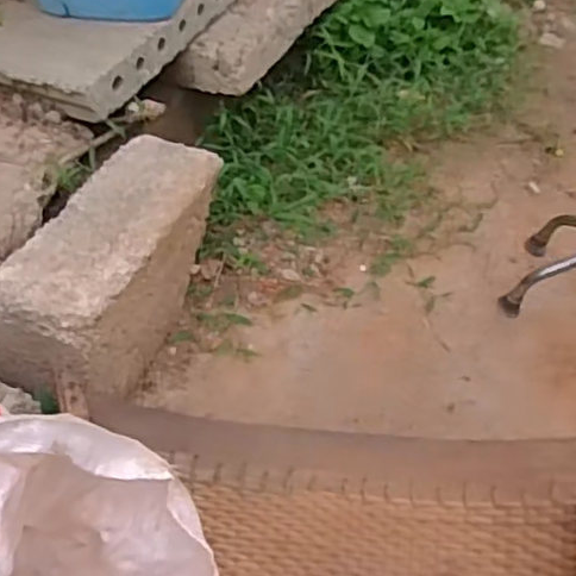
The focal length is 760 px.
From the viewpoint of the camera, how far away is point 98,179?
958mm

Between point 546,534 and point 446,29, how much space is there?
1.08 metres

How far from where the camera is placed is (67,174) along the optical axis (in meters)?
0.99

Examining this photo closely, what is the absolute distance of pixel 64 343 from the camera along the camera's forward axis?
0.77 metres

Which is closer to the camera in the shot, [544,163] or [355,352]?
[355,352]

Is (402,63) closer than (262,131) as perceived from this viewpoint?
No

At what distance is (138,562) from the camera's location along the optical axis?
0.43m

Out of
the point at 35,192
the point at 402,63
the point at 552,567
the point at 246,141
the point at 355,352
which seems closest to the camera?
the point at 552,567

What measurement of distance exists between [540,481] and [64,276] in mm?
515

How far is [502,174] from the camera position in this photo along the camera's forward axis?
50.84 inches

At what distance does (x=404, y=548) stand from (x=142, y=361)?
410mm

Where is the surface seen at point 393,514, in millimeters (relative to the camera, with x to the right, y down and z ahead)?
(94, 206, 695)

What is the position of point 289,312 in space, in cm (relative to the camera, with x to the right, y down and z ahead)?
(0.1, 3.5, 106.6)

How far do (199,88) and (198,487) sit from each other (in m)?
0.68

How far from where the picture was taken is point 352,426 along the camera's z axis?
94.0cm

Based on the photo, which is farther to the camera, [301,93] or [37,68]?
[301,93]

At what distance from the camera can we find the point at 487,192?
49.81 inches

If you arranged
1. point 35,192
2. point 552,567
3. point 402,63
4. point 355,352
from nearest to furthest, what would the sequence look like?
1. point 552,567
2. point 35,192
3. point 355,352
4. point 402,63

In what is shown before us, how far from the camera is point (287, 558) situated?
2.230 ft

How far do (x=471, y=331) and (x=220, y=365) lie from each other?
345mm

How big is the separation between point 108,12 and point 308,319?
20.31 inches

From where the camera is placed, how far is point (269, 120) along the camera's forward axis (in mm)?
1301

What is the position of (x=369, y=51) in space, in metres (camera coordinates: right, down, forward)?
(0.147, -0.435, 1.424)
